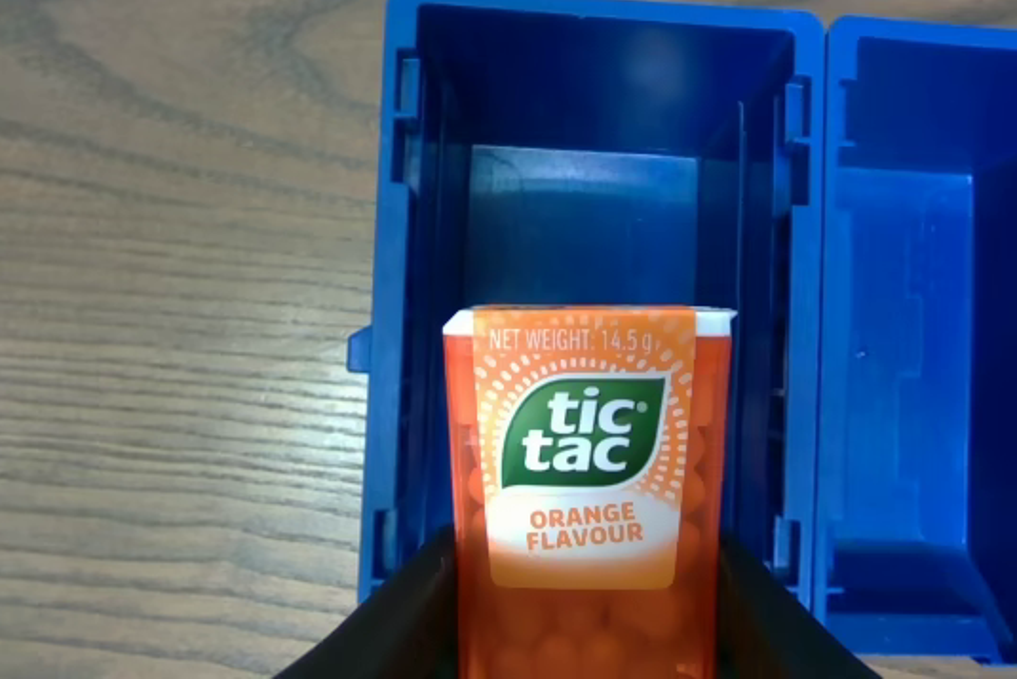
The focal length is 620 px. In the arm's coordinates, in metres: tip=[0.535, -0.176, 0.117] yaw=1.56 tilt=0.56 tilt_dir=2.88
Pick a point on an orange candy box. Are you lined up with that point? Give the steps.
Orange candy box: at (588, 491)
Spot straight below the gripper: (575, 566)
Gap right in the image ≈ 0.000 m
Gap up in the image ≈ 0.015 m
Image right, in the arm's axes = (cos(yaw), sin(yaw)) = (cos(1.56), sin(1.56)) = (0.011, 1.000)
Image up, in the arm's axes = (-sin(yaw), cos(yaw)) = (-1.000, 0.011)
Move = gap right × image right + gap up × image up = 0.000 × (0.011, 1.000) + 0.015 × (-1.000, 0.011) = (-0.015, 0.000) m
Goal = tip + move = (0.535, -0.176) + (-0.015, 0.000) = (0.520, -0.176) m
Length of the move = √((-0.015)² + 0.000²) = 0.015 m
Lined up (within 0.02 m)? 0.015 < 0.02, so yes
